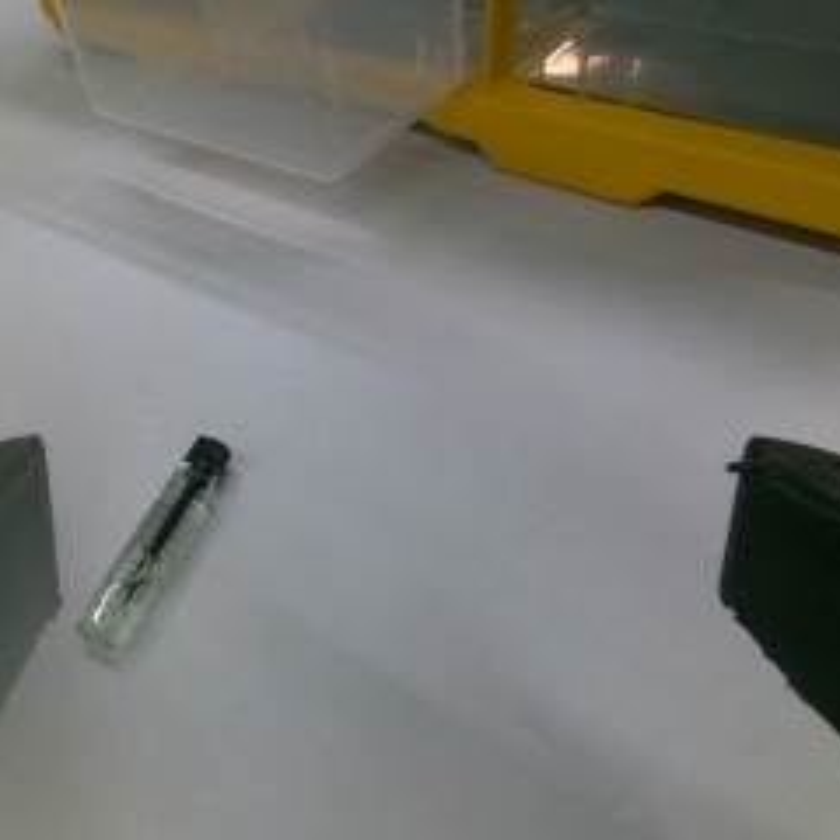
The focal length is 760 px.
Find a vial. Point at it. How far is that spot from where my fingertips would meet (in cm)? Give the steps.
Where the fingertips would meet: at (377, 463), depth: about 11.2 cm
Vial: at (162, 540), depth: about 16.3 cm
Ahead = object depth - fingertip depth = 16.3 - 11.2 = 5.1 cm
Right of the fingertips: about -4.2 cm
Down from the fingertips: about 1.9 cm
Straight-line distance = sqrt(ahead^2 + right^2 + down^2) = sqrt(5.1^2 + (-4.2)^2 + 1.9^2) = 6.9 cm
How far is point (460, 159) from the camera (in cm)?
26.9
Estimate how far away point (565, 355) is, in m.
0.195
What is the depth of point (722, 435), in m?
0.170
